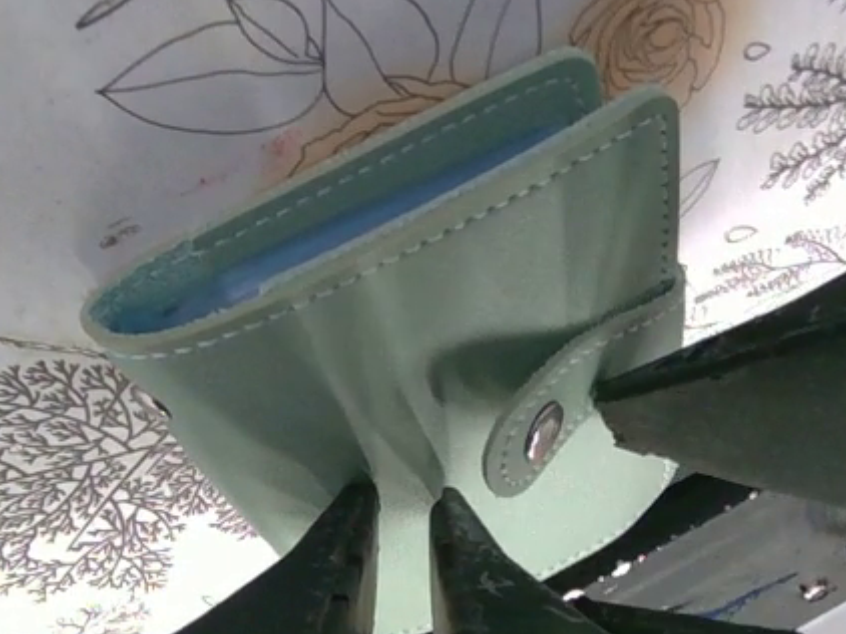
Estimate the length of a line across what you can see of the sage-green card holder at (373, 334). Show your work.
Real size: about 7.7 cm
Opposite edges: (214, 482), (677, 246)
Size in pixels = sqrt((677 - 214)^2 + (482 - 246)^2) = 520 px
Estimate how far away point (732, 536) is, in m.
0.246
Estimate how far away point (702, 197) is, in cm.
14.6
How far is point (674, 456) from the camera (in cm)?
14.0
